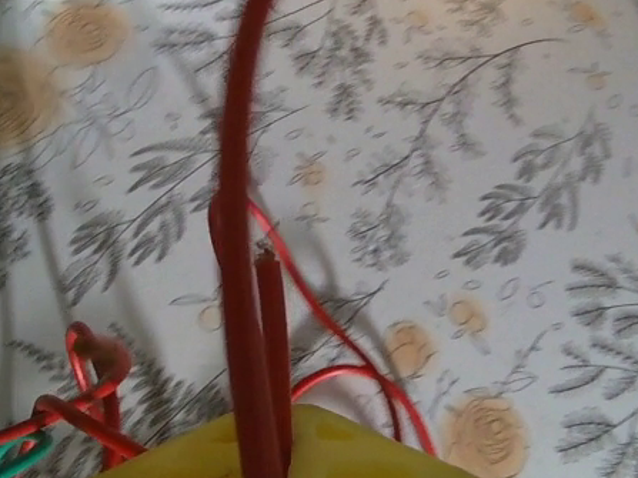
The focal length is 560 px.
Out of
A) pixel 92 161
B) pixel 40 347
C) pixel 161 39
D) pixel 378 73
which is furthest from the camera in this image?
pixel 378 73

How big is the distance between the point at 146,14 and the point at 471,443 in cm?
19.2

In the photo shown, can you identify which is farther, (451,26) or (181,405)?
(451,26)

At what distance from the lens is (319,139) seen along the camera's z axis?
0.686 ft

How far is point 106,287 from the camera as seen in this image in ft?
0.55

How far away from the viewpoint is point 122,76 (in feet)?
0.64

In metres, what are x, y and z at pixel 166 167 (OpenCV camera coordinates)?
(-0.052, -0.024, 0.187)

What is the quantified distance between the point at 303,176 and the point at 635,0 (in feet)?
0.71

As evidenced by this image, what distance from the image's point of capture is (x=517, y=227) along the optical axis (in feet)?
0.72

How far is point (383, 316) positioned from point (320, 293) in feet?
0.07

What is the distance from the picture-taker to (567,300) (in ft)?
0.71

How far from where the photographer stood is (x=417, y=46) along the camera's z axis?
0.789 feet

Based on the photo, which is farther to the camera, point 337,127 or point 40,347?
point 337,127

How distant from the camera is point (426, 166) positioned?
0.718ft

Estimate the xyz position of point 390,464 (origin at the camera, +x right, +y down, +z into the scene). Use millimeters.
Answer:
(9, 29, 72)

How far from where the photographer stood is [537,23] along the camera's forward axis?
0.27 metres

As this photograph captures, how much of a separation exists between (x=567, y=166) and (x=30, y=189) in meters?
0.21

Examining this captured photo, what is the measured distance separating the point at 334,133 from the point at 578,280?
0.11 m

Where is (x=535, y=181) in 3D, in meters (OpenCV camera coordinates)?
(0.087, -0.023, 0.232)

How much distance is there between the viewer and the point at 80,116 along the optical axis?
0.604 feet

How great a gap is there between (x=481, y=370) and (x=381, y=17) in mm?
150

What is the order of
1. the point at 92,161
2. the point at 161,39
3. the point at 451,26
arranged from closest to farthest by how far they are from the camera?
1. the point at 92,161
2. the point at 161,39
3. the point at 451,26
